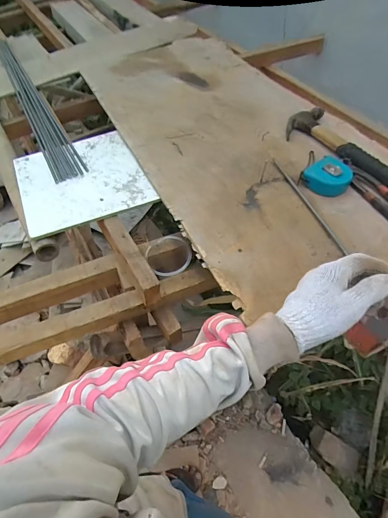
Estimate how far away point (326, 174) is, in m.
0.629
